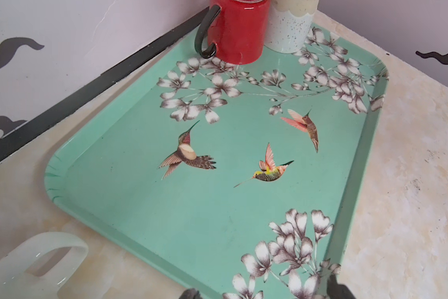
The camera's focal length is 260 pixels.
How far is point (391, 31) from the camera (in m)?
0.568
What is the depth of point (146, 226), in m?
0.264
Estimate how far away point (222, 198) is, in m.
0.295
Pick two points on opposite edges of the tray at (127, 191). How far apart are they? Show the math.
True size ~ 31.0 cm
Edges: (136, 80), (352, 217)
Size in the image = sqrt((352 - 136)**2 + (217 - 80)**2) = 256 px
